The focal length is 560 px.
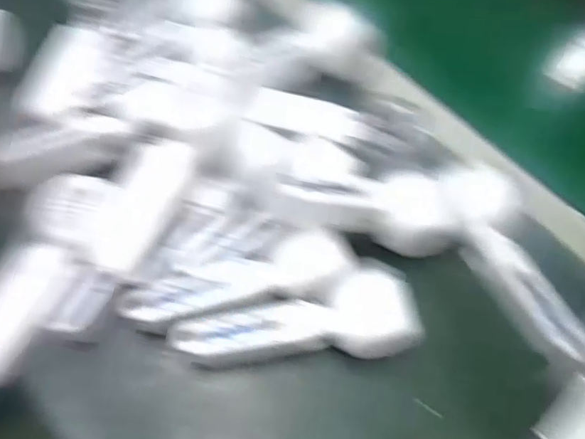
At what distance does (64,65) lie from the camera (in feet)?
1.634

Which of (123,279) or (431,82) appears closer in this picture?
(123,279)

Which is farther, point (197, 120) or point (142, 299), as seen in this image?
point (197, 120)

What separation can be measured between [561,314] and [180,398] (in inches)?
11.43

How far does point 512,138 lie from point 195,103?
24.29 inches

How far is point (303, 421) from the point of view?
1.334ft

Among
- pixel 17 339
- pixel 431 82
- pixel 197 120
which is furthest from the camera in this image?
pixel 431 82

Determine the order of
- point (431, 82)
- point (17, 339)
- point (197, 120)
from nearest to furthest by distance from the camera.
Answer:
point (17, 339) → point (197, 120) → point (431, 82)

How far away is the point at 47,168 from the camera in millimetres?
447

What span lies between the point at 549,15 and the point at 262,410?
2.354 ft

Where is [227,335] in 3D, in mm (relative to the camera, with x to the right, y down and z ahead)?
(-47, 83, 402)

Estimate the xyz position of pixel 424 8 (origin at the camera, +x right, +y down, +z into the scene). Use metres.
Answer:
(0.208, -0.332, 0.900)

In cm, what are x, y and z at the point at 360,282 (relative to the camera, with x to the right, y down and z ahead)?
(5.0, 4.7, 41.9)

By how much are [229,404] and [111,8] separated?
0.376m

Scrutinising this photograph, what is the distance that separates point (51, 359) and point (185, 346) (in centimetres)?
9.9

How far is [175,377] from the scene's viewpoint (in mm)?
420

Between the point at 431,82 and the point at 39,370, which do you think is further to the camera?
the point at 431,82

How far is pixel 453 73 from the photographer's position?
0.934 m

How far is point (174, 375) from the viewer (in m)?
0.420

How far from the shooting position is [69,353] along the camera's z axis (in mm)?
406

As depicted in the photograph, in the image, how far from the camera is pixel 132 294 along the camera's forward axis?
15.99 inches

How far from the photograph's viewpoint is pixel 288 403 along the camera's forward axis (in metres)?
0.415

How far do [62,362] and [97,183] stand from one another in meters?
0.135
